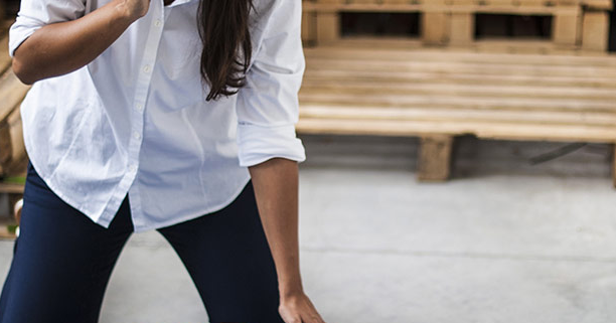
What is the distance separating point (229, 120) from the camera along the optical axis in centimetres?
352

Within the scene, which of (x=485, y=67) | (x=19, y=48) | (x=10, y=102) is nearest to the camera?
(x=19, y=48)

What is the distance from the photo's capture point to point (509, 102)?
5594mm

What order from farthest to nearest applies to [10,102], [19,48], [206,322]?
[10,102], [206,322], [19,48]

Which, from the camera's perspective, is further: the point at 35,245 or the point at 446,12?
the point at 446,12

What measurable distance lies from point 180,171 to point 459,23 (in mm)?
3198

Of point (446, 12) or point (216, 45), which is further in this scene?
point (446, 12)

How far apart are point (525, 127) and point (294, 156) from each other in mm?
2275

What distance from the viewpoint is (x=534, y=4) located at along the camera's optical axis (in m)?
6.16

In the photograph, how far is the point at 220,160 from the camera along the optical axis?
351 centimetres

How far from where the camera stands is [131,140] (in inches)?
132

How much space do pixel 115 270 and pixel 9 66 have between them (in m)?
1.64

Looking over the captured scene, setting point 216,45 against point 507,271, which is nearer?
point 216,45

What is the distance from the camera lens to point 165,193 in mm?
3484

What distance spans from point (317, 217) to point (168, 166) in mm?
1677

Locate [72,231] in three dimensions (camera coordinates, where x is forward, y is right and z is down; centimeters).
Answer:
(346, -70, 21)

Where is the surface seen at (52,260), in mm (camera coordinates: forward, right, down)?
(3461, -763, 296)

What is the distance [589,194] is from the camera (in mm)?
5236

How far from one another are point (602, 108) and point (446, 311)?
1803 mm

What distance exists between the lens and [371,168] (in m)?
5.60

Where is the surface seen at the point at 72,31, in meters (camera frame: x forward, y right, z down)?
(2.93, -0.59, -0.33)

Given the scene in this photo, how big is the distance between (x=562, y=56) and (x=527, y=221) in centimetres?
157

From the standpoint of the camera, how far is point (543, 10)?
6154 mm
